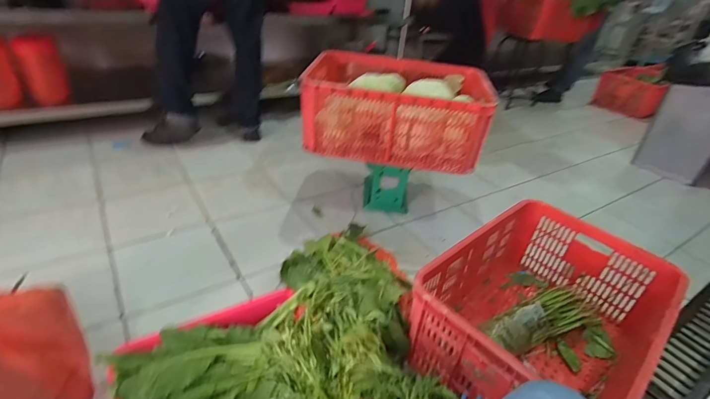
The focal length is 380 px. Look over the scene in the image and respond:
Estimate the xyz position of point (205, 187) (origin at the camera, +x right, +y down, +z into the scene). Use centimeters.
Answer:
(-60.2, -4.7, 151.7)

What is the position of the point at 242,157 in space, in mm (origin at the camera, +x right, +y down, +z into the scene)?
(-517, -194, 1727)

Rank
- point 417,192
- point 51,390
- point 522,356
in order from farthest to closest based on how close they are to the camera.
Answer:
point 417,192, point 522,356, point 51,390

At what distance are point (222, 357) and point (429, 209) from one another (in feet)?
3.76

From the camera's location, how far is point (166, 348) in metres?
0.76

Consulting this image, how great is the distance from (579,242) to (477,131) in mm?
441

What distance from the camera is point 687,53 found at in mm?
2079

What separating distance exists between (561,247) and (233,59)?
161.5 centimetres

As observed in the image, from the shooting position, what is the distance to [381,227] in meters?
1.42

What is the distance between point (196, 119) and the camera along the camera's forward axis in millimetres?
1721

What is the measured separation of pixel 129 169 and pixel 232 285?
2.937 feet

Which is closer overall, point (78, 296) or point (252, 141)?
point (78, 296)

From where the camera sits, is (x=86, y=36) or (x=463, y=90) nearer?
(x=463, y=90)

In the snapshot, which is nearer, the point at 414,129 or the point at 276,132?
the point at 414,129

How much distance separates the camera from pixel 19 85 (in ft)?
5.10

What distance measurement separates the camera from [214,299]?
101.4cm

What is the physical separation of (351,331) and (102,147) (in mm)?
1751

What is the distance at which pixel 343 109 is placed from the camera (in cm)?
120.1

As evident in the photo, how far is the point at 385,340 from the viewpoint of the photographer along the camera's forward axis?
91.7cm

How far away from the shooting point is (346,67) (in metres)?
1.56

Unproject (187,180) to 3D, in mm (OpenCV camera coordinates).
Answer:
(-686, -76, 1547)

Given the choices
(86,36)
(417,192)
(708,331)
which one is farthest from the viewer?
(86,36)

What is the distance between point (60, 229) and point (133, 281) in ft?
1.02
